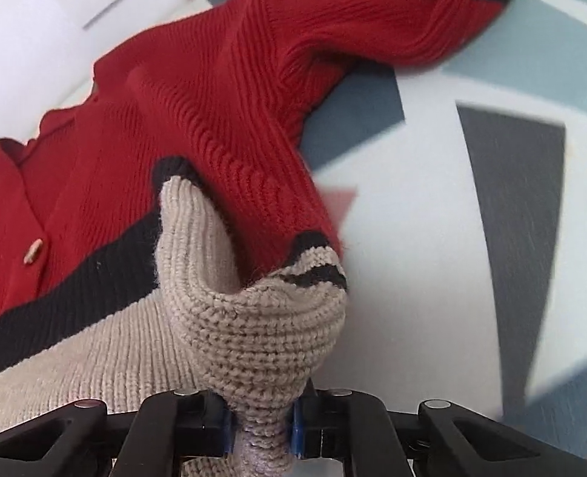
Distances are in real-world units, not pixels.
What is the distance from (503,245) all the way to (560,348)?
50mm

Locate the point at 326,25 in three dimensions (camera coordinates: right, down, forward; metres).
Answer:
(0.022, -0.131, 0.259)

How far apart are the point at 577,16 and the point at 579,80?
6.3cm

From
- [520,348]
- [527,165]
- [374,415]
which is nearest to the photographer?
[374,415]

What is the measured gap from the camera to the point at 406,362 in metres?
0.169

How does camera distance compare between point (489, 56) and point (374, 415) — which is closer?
point (374, 415)

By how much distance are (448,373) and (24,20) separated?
59.8 cm

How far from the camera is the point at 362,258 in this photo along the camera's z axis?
20.4cm

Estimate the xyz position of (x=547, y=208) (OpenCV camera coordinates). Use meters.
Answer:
(0.108, -0.014, 0.172)

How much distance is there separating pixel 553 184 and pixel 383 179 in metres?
0.084

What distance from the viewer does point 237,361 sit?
3.92 inches

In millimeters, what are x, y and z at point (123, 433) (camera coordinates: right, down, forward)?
(-33, 38, 78)

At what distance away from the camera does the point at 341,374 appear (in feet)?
0.587

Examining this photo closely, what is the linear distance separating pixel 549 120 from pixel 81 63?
55.4cm

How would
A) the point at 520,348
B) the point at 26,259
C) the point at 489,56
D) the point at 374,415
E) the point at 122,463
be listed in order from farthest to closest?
the point at 26,259 → the point at 489,56 → the point at 520,348 → the point at 374,415 → the point at 122,463

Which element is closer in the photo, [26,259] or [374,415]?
[374,415]

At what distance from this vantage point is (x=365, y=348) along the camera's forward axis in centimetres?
18.0

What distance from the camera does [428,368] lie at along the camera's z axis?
0.163 metres

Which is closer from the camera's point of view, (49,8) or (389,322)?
(389,322)

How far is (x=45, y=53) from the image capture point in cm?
50.0

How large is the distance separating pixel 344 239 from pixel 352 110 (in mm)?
88

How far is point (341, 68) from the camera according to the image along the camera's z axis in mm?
274

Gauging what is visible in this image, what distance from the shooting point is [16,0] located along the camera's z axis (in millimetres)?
436
